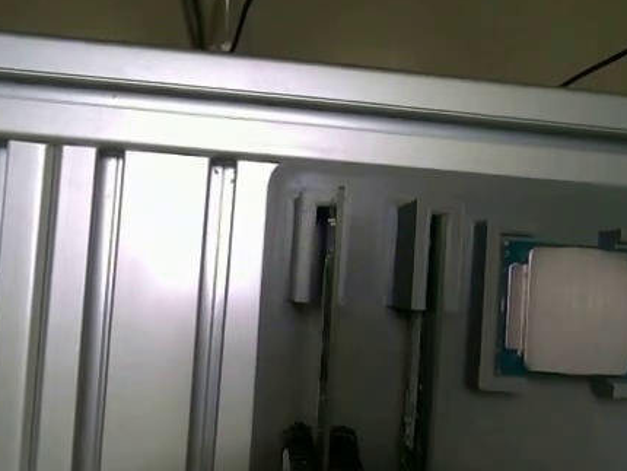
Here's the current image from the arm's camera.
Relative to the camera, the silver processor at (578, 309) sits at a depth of 19.3 cm.
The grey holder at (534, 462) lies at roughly 19.9 cm from the camera.
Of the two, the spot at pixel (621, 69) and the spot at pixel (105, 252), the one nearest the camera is the spot at pixel (105, 252).
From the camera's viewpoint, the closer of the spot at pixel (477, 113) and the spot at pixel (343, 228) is the spot at pixel (343, 228).
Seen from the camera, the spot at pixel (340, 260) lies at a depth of 17.3 cm.
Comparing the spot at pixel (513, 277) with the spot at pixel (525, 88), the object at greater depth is the spot at pixel (525, 88).
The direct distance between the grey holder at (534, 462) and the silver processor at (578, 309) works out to 5.6 cm.
